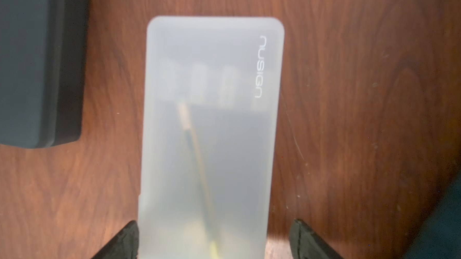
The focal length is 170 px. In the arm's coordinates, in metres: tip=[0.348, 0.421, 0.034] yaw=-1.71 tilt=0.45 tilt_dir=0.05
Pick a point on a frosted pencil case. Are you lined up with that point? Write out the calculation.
Frosted pencil case: at (210, 140)
Going straight down, the gripper lands at: (220, 216)
Gap right in the image ≈ -0.006 m
Gap up in the image ≈ 0.045 m
Image right, in the arm's axes = (cos(yaw), sin(yaw)) = (cos(-1.71), sin(-1.71)) = (-0.139, -0.990)
Image up, in the arm's axes = (-sin(yaw), cos(yaw)) = (0.990, -0.139)
Move = gap right × image right + gap up × image up = -0.006 × (-0.139, -0.990) + 0.045 × (0.990, -0.139) = (0.045, 0.000) m
Goal = tip + move = (0.348, 0.421) + (0.045, 0.000) = (0.393, 0.421) m
Length of the move = √(0.045² + 0.000²) = 0.045 m
Lined up (within 0.02 m)? 0.045 ≥ 0.02, so no
